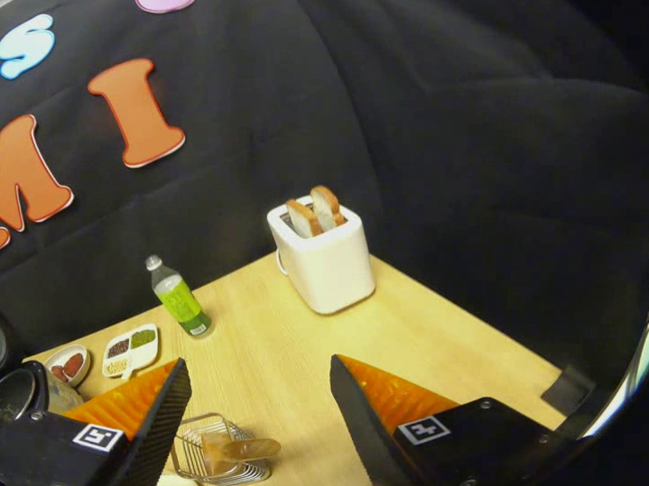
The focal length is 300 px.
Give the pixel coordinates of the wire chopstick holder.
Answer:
[218, 448]

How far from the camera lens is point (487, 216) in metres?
0.63

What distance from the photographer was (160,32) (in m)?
0.45

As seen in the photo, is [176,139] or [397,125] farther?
[397,125]

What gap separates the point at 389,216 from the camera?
87.7 centimetres

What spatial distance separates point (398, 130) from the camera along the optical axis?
2.246ft

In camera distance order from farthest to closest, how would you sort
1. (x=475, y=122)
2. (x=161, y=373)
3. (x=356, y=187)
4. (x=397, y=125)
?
(x=356, y=187)
(x=397, y=125)
(x=475, y=122)
(x=161, y=373)

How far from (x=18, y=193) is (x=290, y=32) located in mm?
887

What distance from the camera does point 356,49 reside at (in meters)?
0.60

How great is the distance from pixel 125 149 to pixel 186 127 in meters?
0.17

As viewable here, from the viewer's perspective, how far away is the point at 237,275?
720 millimetres

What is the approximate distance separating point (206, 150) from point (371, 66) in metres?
0.50

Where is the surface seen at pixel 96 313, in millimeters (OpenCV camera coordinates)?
(-645, 246, 619)

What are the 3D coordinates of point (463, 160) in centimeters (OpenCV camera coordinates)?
(34.2, -21.0, 60.5)

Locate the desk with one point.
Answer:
(305, 339)

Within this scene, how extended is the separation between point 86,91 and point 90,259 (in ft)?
1.67

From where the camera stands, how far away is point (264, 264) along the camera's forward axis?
72.9 centimetres

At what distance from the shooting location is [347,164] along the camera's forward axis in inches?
31.90

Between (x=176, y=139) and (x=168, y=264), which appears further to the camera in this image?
(x=168, y=264)
